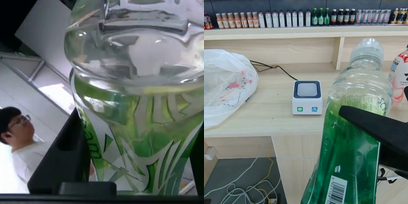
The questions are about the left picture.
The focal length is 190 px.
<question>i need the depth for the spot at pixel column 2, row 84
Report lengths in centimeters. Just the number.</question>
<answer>179.5</answer>
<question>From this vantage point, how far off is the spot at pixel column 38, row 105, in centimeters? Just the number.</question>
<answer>178.0</answer>
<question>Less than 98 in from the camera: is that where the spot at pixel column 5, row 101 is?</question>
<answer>yes</answer>
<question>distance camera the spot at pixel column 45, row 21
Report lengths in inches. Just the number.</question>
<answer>98.8</answer>
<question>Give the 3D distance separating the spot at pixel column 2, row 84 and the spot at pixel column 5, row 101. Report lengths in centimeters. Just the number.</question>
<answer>15.9</answer>
